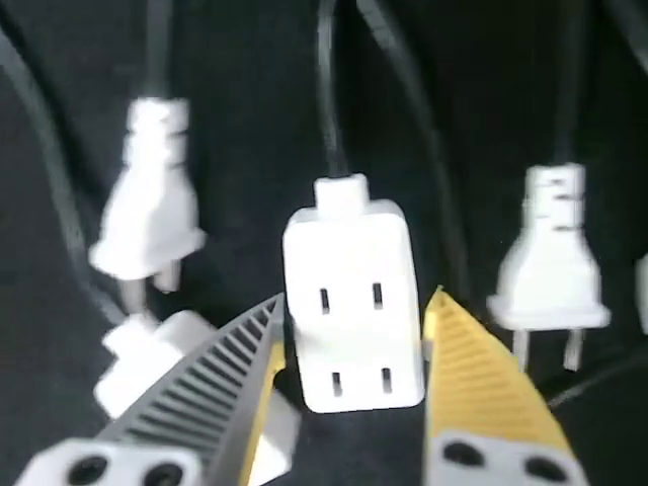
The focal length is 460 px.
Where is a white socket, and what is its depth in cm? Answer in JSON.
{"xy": [350, 269], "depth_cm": 11.0}
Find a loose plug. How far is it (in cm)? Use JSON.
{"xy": [551, 273], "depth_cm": 10.5}
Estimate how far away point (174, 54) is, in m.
0.110
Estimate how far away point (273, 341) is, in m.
0.112
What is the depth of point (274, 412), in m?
0.127
